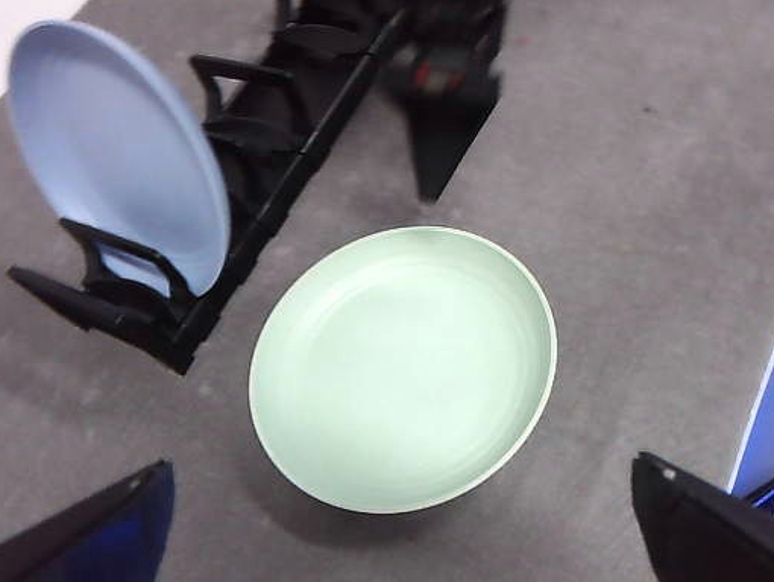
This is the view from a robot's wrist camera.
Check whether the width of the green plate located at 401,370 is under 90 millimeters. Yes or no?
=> No
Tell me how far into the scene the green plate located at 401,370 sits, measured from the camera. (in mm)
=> 454
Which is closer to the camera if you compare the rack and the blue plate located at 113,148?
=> blue plate
